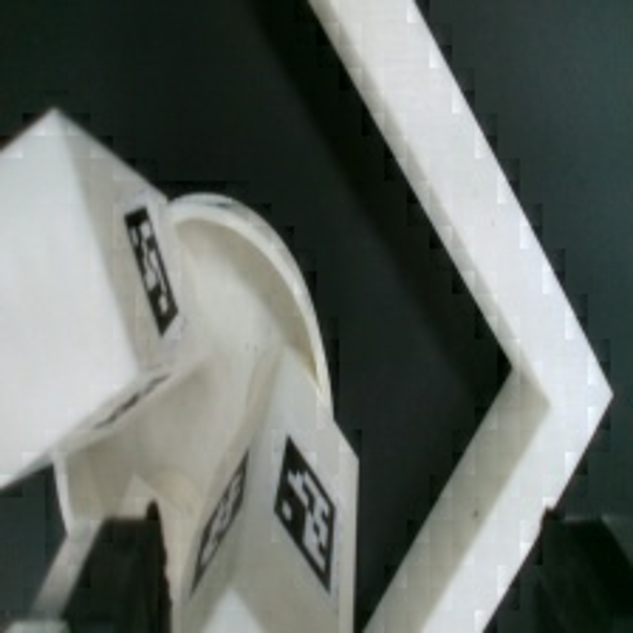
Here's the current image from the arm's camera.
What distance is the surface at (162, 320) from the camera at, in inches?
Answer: Depth: 4.8 inches.
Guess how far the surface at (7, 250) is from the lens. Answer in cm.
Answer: The depth is 9.3 centimetres.
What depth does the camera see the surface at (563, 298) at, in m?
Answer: Roughly 0.171 metres from the viewpoint.
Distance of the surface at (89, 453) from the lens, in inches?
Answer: Roughly 7.0 inches from the viewpoint.
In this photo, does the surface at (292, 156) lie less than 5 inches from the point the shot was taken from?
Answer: no
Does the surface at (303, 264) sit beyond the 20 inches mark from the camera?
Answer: no
